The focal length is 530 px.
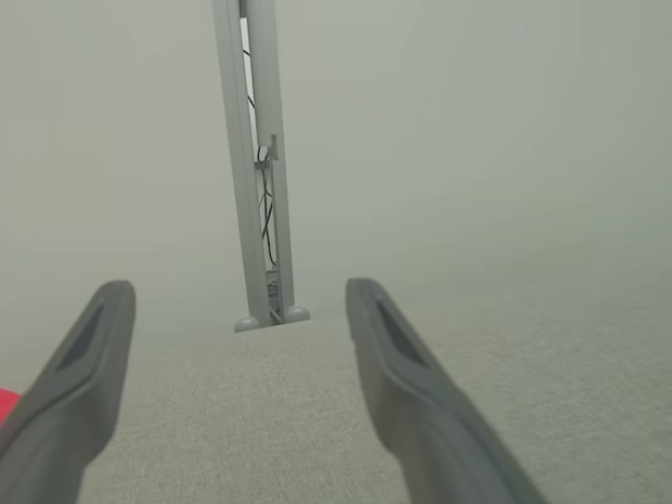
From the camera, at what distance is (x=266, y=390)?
1.262ft

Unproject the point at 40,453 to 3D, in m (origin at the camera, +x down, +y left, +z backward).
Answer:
(0.026, 0.038, -0.063)

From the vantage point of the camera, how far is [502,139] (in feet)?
2.64

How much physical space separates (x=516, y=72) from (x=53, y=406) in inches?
31.87

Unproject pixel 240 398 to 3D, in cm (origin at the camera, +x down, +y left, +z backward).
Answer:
(10.6, 6.9, -37.7)

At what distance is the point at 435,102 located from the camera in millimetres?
762

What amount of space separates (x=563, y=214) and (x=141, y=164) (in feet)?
2.08

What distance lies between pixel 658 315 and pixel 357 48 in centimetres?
46.0

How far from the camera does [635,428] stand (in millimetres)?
338

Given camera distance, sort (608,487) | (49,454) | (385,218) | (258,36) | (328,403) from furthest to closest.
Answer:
(385,218) > (258,36) > (328,403) > (608,487) > (49,454)

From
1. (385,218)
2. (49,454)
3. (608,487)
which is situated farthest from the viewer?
(385,218)

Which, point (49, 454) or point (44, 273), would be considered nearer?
point (49, 454)

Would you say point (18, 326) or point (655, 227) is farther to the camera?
point (655, 227)

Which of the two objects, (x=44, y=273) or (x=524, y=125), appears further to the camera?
(x=524, y=125)

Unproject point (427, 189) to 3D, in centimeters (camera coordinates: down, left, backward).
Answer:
(-9.1, -13.0, -80.3)

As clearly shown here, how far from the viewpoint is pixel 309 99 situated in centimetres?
71.3

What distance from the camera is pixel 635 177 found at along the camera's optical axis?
2.891 ft

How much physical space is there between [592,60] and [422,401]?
84.9cm

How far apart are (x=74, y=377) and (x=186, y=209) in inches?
25.65

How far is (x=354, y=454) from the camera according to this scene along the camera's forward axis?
0.32 metres

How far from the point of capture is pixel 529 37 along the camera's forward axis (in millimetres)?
765

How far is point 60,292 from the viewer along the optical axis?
0.68 meters

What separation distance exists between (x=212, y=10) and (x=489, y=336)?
0.49 metres
